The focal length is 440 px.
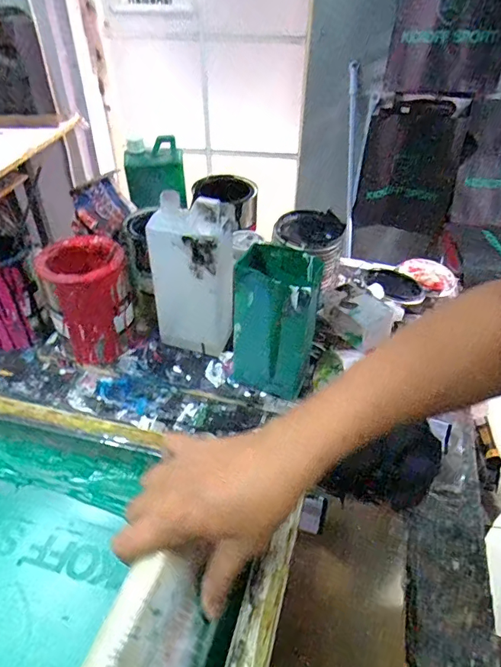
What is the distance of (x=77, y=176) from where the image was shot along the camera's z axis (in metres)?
1.958

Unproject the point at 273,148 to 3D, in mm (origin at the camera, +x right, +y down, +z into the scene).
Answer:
(112, -909, 2180)

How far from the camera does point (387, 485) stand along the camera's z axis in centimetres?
50.4

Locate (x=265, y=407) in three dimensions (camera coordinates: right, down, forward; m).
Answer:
(0.019, 0.098, 0.585)

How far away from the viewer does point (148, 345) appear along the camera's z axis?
0.646 m

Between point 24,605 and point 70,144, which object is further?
point 70,144

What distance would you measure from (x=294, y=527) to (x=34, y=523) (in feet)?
0.869

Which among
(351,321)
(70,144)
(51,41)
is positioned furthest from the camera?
(70,144)

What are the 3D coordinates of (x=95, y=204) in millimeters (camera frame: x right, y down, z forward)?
(-232, -193, 662)

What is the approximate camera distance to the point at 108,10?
1.772 metres

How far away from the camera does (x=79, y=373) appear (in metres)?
0.632

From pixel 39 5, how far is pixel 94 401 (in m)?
1.750

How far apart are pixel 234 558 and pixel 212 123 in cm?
220.2

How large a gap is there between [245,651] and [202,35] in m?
2.143

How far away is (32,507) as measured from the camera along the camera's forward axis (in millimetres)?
464

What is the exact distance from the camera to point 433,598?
0.424 m

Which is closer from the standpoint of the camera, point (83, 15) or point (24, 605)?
point (24, 605)

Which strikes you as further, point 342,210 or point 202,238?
point 342,210

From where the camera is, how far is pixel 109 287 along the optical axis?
568 mm

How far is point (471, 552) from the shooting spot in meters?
0.459

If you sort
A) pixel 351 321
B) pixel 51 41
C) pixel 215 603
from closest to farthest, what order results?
pixel 215 603 → pixel 351 321 → pixel 51 41

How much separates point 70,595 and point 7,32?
1.925 metres

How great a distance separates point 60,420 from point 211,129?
2.018 metres
